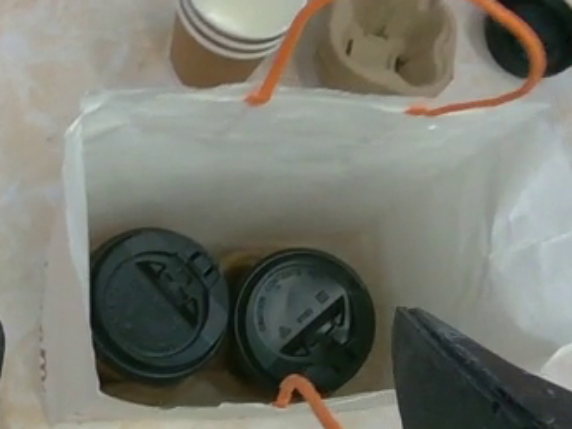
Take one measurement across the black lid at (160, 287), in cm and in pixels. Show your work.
Real span ≈ 8.6 cm
Edge pixels: (160, 230), (160, 383)
Span in the image = 383 - 230 = 153 px
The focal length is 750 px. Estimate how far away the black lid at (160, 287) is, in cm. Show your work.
Depth = focal length × real span / span in the image = 750 × 8.6 / 153 = 42.2 cm
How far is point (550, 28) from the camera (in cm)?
69.5
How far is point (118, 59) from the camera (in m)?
0.60
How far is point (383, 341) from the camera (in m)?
0.47
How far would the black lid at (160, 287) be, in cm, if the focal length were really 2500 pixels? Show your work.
Depth = focal length × real span / span in the image = 2500 × 8.6 / 153 = 140.5 cm
